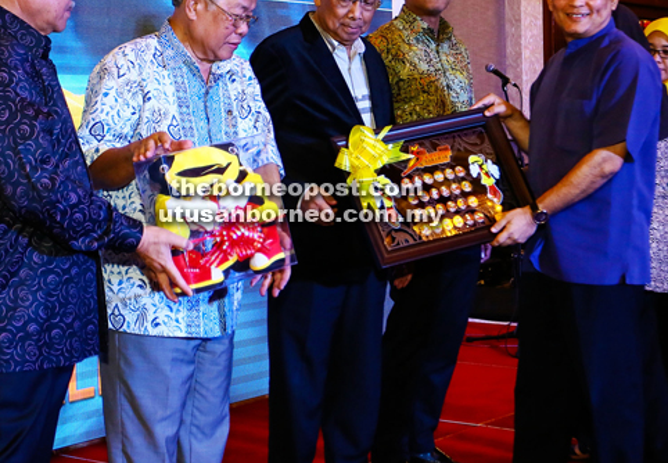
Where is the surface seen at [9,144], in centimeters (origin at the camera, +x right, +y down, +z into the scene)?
(-58, -15, 158)

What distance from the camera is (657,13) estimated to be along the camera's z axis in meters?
9.57

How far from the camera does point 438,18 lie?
3.41 m

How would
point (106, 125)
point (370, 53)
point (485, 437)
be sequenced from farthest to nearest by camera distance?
point (485, 437), point (370, 53), point (106, 125)

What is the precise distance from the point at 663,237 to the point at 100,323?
182 centimetres

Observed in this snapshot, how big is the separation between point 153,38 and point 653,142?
1.30 metres

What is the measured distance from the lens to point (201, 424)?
2.15 metres

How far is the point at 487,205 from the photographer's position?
245cm

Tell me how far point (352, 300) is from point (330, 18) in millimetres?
821

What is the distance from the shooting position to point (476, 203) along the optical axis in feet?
8.03

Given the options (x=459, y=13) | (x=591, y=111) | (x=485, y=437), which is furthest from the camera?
(x=459, y=13)

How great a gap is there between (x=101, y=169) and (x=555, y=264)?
1201 millimetres

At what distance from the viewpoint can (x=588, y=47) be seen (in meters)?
2.39

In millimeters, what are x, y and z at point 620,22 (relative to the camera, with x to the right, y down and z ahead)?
(868, -633, 2733)

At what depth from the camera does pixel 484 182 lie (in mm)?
2454

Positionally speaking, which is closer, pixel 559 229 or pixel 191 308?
pixel 191 308

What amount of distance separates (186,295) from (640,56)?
4.29ft

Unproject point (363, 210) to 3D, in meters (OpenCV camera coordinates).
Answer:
(0.08, -0.06, 2.36)

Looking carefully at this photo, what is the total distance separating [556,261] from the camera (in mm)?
2384

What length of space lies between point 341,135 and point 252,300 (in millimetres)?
1786

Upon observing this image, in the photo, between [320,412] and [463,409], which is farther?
[463,409]

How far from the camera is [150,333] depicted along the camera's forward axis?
1972 millimetres
